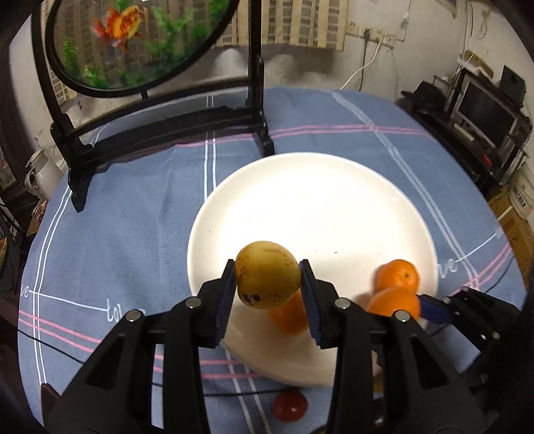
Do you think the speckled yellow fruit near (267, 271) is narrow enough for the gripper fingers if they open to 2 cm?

No.

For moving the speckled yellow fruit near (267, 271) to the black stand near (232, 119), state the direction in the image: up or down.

up

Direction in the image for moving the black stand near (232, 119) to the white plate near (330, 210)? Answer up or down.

down

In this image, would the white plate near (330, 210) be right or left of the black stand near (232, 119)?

right

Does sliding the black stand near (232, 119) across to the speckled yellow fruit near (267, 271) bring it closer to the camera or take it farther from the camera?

closer

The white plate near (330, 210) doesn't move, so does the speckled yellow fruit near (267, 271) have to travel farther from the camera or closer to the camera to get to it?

farther

